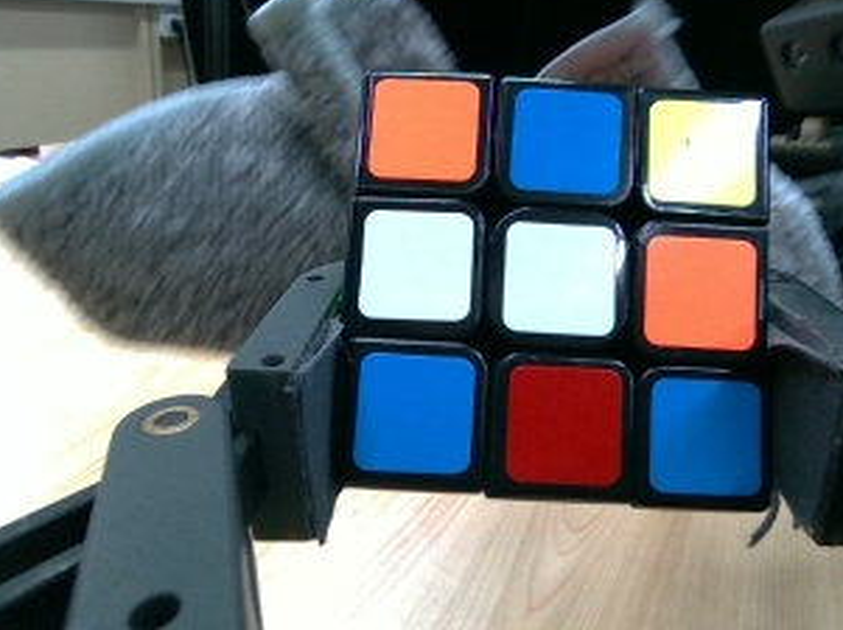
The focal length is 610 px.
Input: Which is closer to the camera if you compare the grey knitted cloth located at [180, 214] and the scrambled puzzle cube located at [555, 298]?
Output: scrambled puzzle cube
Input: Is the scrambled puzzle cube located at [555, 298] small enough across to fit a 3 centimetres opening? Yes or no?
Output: no
